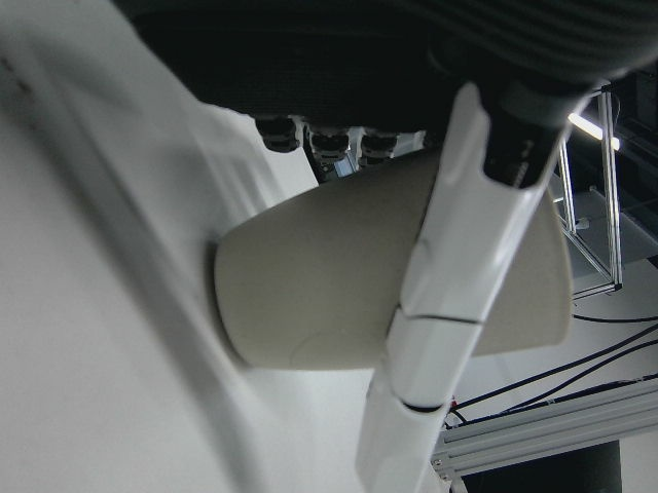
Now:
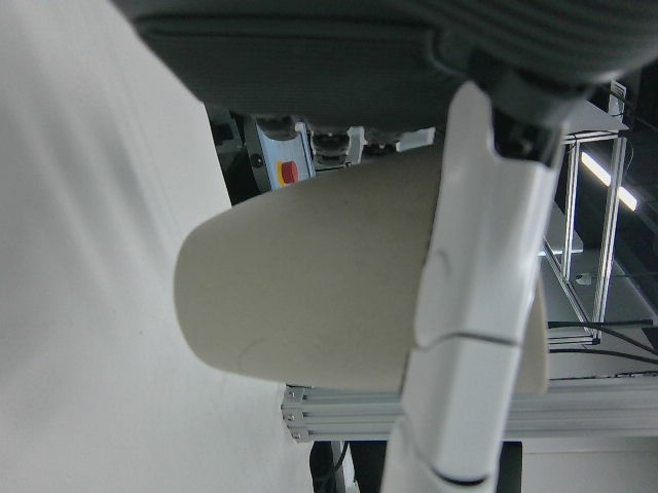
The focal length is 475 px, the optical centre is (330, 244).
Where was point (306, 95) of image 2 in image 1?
on the gripper
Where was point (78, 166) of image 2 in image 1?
hidden
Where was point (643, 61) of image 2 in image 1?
on the gripper
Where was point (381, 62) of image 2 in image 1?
on the gripper
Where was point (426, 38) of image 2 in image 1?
on the gripper
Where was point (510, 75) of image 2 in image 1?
on the gripper
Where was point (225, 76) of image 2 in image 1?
on the gripper
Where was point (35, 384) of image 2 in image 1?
out of view
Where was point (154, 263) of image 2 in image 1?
[363, 385]
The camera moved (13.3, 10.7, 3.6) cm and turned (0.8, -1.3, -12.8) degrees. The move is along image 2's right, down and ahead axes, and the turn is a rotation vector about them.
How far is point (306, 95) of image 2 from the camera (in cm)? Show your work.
In image 1: it moves with the camera, so can't triangulate
Depth ≈ 8.6 cm
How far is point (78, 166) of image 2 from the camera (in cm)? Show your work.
In image 1: hidden, so can't triangulate
Depth ≈ 26.9 cm
